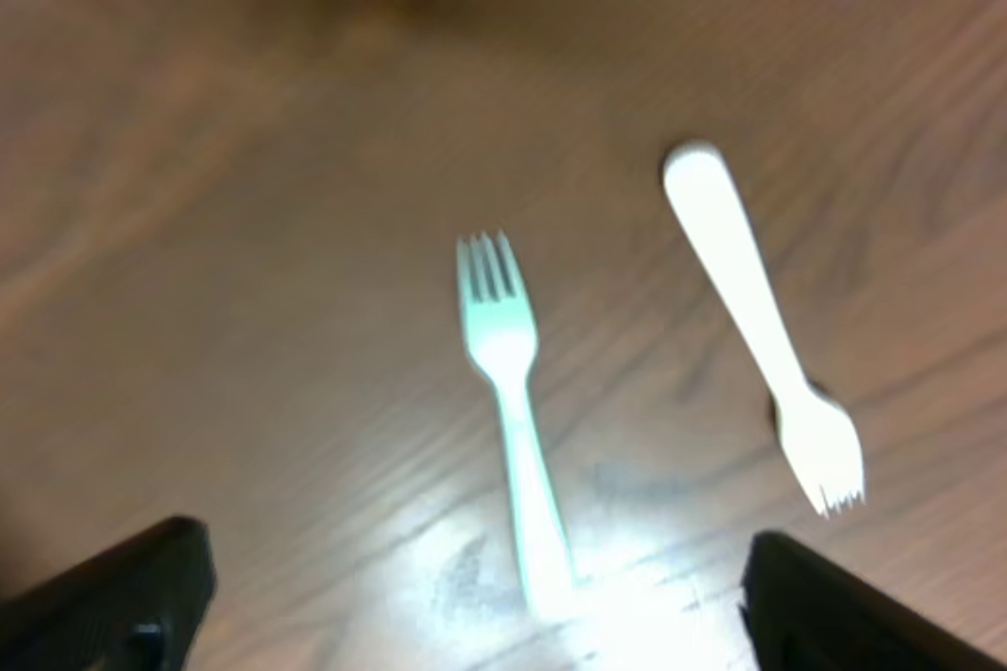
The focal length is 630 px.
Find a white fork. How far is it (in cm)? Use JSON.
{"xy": [498, 319], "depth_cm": 24.0}
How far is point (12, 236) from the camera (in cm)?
23.9
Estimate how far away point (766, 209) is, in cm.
23.3
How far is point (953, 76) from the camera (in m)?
0.22
